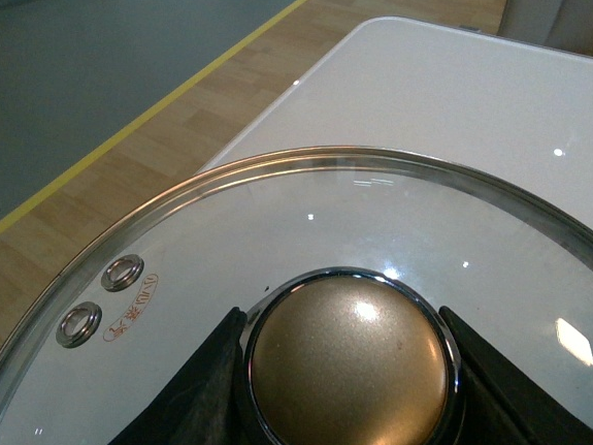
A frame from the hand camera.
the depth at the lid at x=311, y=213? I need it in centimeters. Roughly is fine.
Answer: Approximately 18 centimeters.
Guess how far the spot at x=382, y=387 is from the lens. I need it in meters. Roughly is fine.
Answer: Approximately 0.08 meters.
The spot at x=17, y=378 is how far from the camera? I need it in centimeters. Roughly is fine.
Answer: Approximately 14 centimeters.
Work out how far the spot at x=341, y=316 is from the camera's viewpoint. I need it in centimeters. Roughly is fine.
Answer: Approximately 9 centimeters.
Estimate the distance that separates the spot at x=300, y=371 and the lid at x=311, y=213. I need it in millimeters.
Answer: Approximately 108 millimeters.
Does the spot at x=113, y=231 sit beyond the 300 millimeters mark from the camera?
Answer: No.
